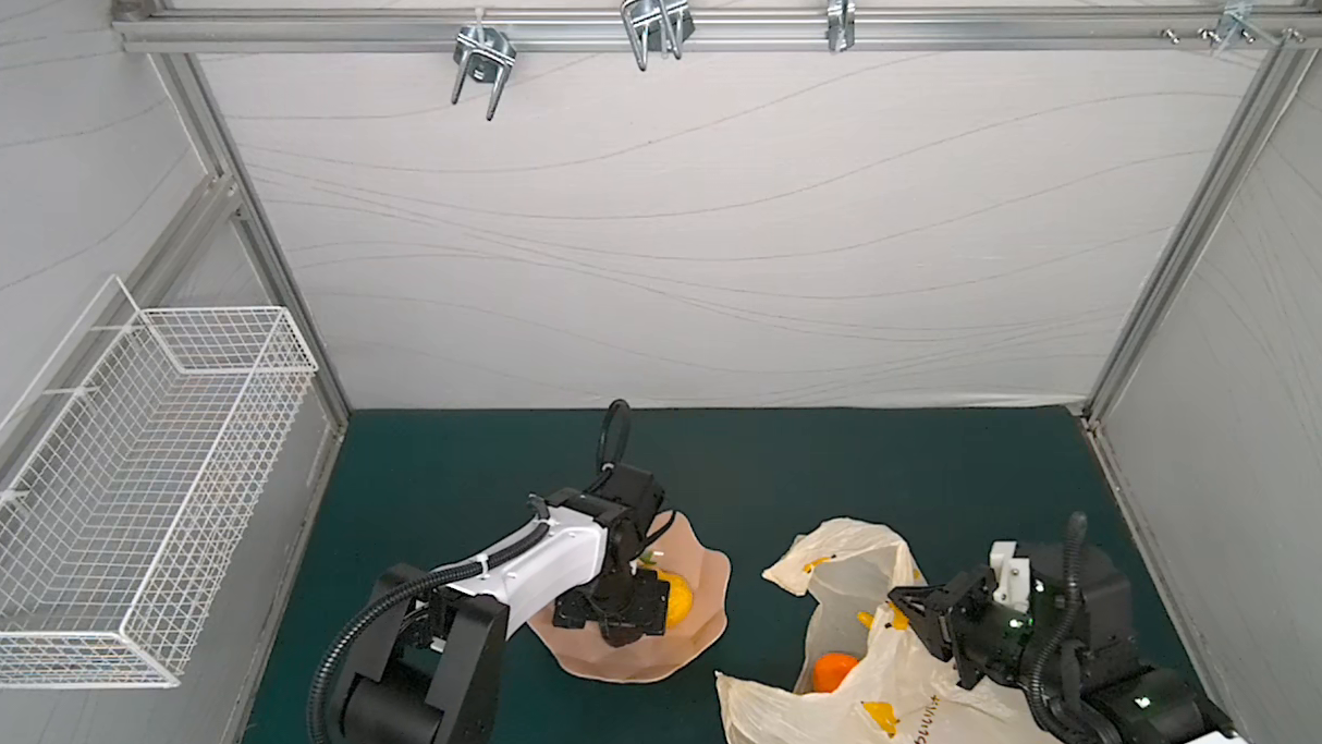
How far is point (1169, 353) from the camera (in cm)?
114.5
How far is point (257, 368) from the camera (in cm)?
71.9
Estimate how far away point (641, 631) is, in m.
0.87
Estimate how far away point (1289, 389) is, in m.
0.89
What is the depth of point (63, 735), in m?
0.71
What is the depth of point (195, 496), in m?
0.62
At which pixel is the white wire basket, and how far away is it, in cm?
(72, 546), 68.6 cm
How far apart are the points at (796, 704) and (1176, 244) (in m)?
0.81
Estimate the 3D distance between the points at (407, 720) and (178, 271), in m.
0.61
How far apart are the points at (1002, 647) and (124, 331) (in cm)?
84.8
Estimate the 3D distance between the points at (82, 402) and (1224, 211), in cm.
126.8
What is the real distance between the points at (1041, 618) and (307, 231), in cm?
97.6
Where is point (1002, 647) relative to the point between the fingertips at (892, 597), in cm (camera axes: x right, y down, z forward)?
6.0, 2.4, -12.5
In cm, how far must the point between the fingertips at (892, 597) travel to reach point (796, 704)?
14.7
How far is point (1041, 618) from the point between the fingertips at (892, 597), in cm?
18.9
